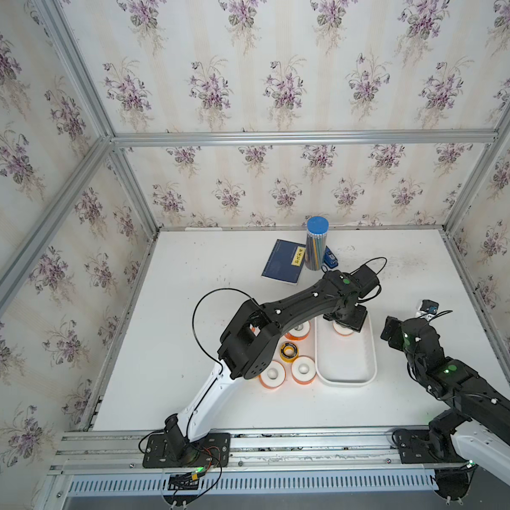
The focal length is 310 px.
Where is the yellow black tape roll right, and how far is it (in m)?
(289, 352), 0.899 m
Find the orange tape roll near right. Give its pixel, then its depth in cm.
(303, 367), 87.5 cm
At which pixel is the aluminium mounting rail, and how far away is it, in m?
(334, 451), 0.755 m
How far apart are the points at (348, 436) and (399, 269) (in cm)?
57.8
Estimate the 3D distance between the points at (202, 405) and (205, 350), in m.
0.15
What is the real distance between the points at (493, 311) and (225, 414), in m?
0.92
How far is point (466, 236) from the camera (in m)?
1.19
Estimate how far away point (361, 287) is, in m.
0.73
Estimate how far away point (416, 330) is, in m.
0.64
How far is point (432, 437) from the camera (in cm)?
67.2
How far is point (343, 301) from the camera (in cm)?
67.1
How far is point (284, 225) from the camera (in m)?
1.26
